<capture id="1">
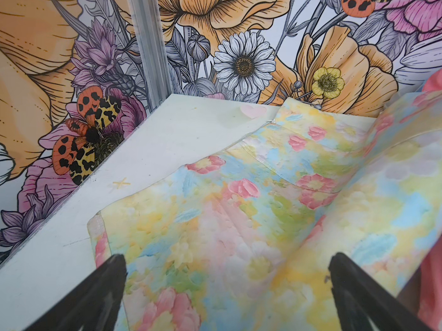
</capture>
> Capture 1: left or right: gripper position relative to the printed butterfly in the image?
right
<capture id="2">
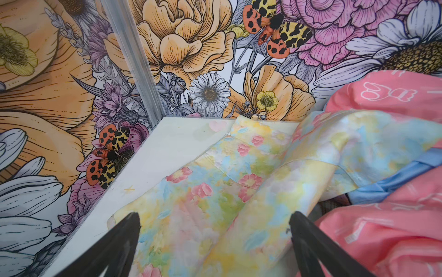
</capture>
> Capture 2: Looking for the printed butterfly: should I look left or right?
right
